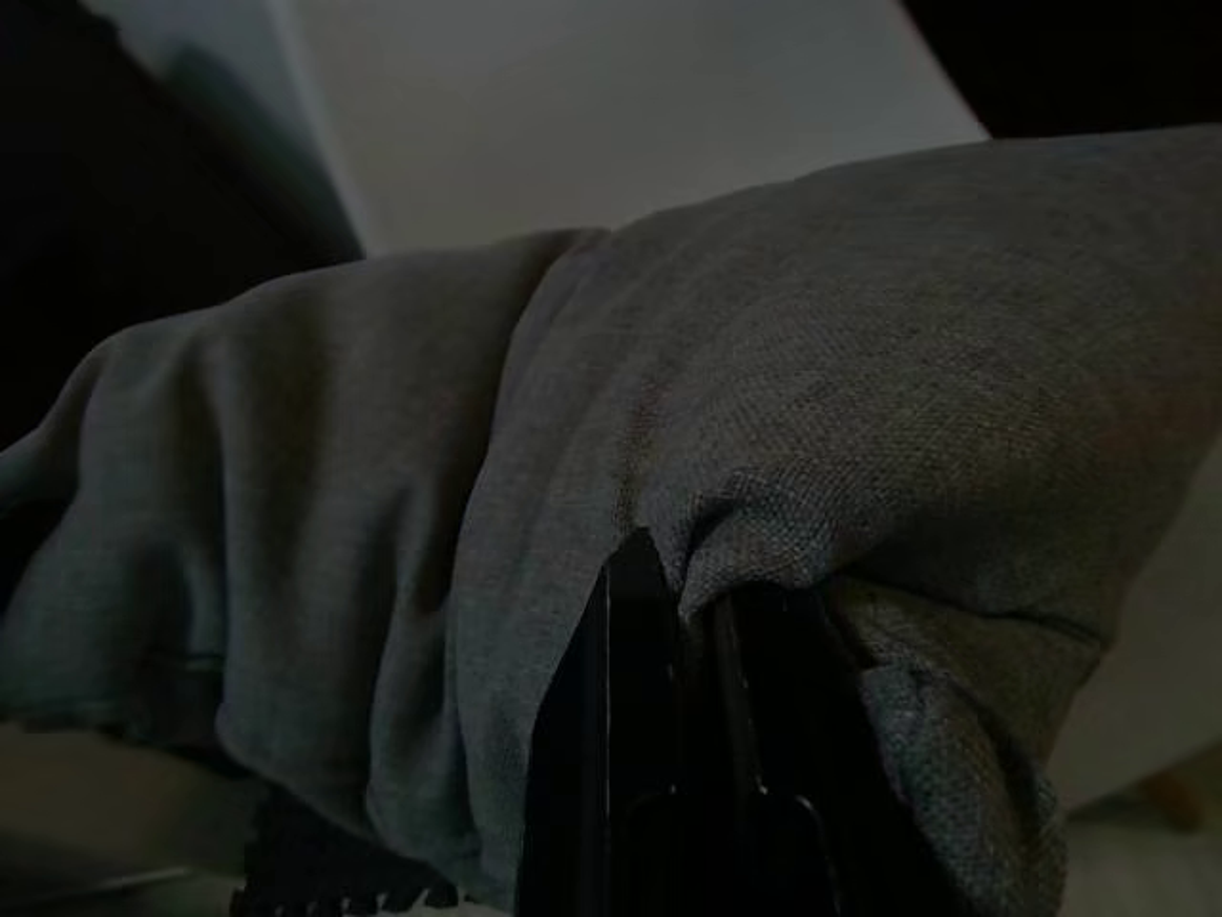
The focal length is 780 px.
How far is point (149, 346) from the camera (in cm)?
17.9
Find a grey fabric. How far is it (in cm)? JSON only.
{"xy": [919, 383], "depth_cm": 9.2}
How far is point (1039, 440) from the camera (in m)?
0.092
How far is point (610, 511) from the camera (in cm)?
11.5
